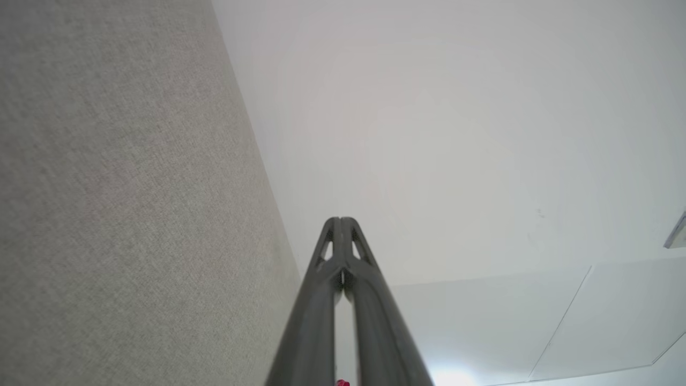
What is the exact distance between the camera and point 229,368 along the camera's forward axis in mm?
245

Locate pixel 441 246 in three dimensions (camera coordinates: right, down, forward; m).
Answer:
(0.267, 0.167, 0.712)

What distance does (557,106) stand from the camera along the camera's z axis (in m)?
0.49

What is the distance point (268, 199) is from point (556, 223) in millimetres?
684

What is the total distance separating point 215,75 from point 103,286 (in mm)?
233

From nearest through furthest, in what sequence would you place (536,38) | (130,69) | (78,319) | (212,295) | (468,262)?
(78,319) → (130,69) → (212,295) → (536,38) → (468,262)

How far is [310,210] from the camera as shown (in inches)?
27.03

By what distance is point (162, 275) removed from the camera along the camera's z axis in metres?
0.18

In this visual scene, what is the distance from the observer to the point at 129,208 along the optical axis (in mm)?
166

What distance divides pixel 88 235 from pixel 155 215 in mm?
47

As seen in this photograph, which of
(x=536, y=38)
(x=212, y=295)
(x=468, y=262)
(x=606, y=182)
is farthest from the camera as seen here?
(x=468, y=262)

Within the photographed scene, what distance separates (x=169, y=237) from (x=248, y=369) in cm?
18.1

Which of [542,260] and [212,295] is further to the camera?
[542,260]

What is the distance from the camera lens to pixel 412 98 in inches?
20.32

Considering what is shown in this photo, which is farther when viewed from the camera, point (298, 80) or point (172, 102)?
point (298, 80)

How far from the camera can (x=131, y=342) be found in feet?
0.51

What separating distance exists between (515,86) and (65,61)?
0.59m

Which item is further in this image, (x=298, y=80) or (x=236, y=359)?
(x=298, y=80)

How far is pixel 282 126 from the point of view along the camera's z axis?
1.857 feet

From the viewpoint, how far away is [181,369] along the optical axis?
7.53 inches

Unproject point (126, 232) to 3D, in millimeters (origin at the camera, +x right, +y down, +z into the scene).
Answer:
(-137, 30, 162)

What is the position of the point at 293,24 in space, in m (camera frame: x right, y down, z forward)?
(-0.087, -0.284, 0.462)

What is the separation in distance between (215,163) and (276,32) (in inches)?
12.71
